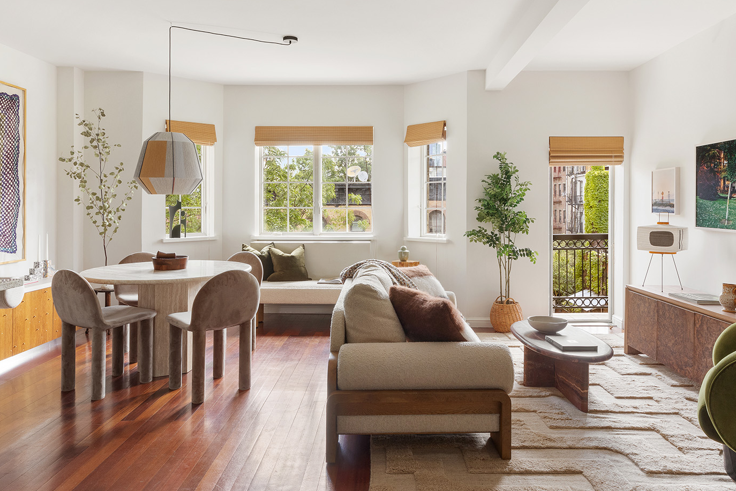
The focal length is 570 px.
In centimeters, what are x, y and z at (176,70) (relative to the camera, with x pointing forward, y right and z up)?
(579, -196, 179)

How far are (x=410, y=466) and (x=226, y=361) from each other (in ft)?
7.66

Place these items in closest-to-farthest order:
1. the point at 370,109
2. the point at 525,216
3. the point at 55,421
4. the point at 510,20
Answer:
the point at 55,421 → the point at 510,20 → the point at 525,216 → the point at 370,109

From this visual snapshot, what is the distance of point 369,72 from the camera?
5.73m

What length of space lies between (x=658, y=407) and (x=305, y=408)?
2114mm

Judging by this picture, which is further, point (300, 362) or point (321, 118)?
point (321, 118)

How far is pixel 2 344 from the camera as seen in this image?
423 cm

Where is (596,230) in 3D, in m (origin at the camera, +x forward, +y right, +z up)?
(7.25, 2.93, 0.20)

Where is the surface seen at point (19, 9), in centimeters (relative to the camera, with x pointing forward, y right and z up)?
(388, -239, 162)

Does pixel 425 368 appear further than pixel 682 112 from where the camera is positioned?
No

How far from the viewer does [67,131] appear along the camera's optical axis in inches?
223

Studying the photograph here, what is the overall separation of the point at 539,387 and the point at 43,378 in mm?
3434

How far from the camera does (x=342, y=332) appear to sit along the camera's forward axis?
2959 mm

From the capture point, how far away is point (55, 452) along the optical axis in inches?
115

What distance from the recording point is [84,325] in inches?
144

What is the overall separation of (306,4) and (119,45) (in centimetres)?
201

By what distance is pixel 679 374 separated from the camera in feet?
13.2

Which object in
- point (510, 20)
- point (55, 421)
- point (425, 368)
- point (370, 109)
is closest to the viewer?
point (425, 368)

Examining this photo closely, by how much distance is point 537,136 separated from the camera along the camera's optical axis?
5735 mm

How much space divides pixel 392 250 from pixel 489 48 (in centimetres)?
256

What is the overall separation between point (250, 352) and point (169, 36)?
8.52 feet

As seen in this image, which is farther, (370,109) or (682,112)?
(370,109)

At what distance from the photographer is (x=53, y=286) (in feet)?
12.1
